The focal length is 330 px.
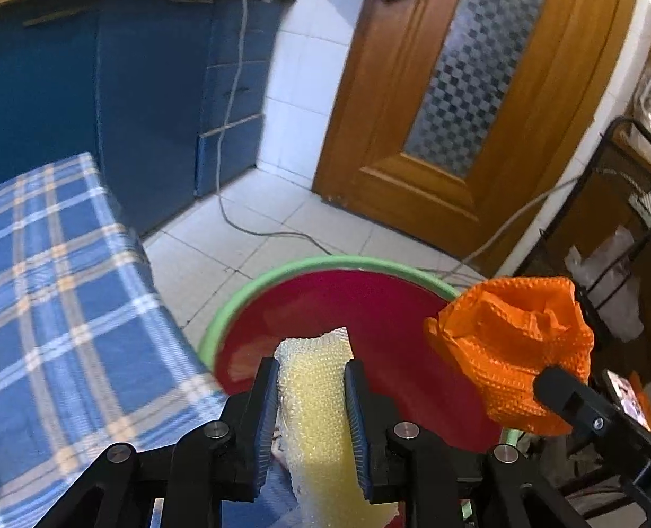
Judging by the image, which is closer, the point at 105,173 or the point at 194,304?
the point at 105,173

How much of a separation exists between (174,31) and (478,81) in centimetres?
91.2

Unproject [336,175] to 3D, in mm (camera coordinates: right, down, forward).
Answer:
(45, -343, 1237)

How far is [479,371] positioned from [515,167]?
1120 millimetres

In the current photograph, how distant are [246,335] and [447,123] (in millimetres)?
1040

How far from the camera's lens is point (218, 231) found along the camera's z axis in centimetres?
107.6

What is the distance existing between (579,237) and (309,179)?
112.2cm

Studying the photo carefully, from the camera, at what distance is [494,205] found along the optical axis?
1.09m

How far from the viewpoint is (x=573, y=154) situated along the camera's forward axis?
86.1 centimetres

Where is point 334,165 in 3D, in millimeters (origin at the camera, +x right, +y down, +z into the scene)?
(35, -378, 1215)

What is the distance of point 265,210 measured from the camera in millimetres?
1220

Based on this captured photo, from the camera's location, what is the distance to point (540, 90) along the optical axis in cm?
79.2

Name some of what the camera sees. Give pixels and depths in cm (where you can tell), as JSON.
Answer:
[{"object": "yellow sponge", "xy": [323, 429], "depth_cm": 9.8}, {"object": "orange waffle cloth", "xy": [513, 345], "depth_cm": 12.1}, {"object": "blue plaid cloth", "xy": [31, 291]}, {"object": "wooden door", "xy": [455, 79], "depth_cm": 89.0}]

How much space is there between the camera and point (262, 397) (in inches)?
3.47

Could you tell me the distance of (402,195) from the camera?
1.19 metres

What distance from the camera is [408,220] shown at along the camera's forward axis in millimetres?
1249

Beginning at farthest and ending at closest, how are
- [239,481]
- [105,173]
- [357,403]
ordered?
[105,173]
[357,403]
[239,481]
